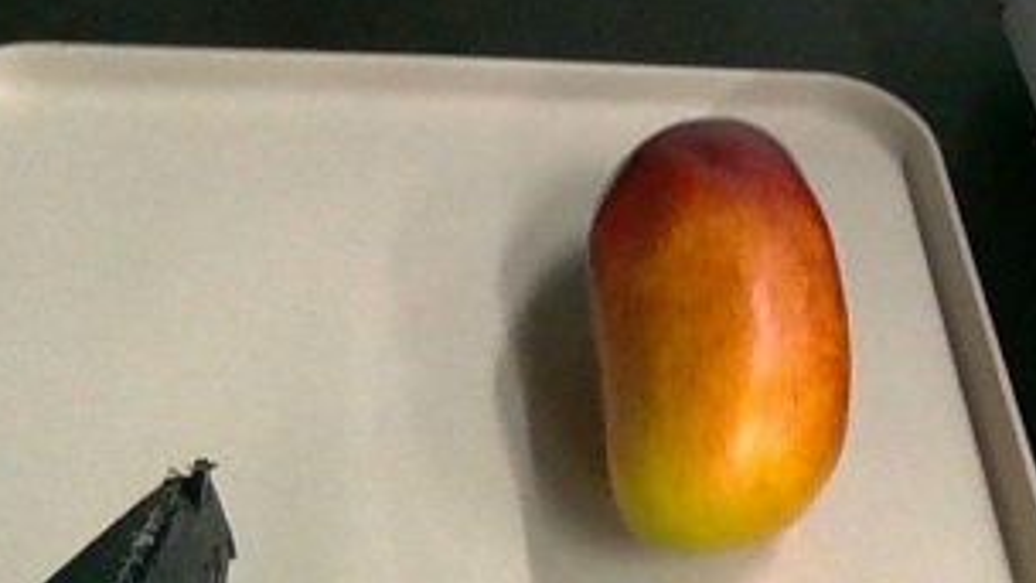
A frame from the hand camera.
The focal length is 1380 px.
Q: Suppose the right arm holds the beige tray at (107, 267) and the left arm holds the mango, each across its width. Which arm has its fingers closer together, left arm or right arm?
A: left arm
Q: Should a claim that the mango takes up more space than the beige tray at (107, 267) be corrected?
A: yes
